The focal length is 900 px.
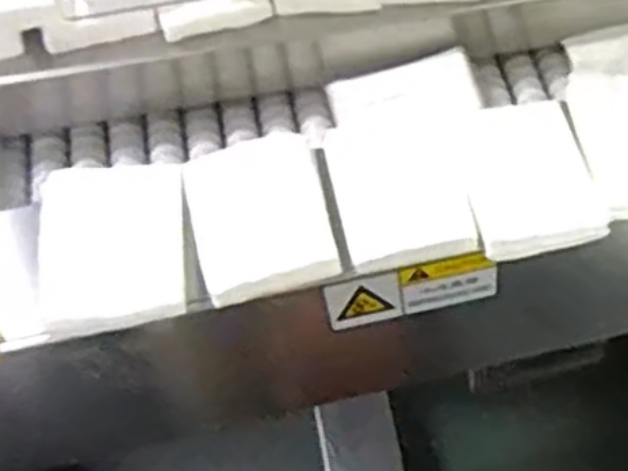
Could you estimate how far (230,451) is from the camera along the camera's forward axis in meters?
1.412

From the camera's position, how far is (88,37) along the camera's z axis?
2.093ft

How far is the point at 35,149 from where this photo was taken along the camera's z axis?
68.6 cm

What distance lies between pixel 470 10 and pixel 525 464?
2.907ft

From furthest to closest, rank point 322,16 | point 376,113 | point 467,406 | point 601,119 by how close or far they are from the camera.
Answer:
point 467,406 > point 322,16 > point 376,113 > point 601,119

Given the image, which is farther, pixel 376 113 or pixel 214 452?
pixel 214 452

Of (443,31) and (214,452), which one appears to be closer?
(443,31)

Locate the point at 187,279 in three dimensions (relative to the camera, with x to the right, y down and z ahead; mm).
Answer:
(-66, 24, 513)

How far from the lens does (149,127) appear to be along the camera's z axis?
0.691 m

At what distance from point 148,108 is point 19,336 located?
0.778ft

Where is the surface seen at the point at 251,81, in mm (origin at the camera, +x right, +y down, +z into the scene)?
(-43, -113, 689)

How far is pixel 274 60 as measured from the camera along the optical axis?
68.0 centimetres

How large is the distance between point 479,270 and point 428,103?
12.9 centimetres

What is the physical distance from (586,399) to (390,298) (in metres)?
0.918

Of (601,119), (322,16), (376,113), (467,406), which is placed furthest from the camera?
(467,406)

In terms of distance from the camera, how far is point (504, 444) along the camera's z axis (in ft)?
4.374

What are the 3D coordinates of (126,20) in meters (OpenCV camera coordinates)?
(-0.117, -0.139, 0.623)

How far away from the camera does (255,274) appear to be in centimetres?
49.5

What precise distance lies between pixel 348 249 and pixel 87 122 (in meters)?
0.274

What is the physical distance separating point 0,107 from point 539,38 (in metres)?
0.388

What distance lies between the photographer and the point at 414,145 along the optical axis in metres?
0.562

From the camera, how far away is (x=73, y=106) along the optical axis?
689mm
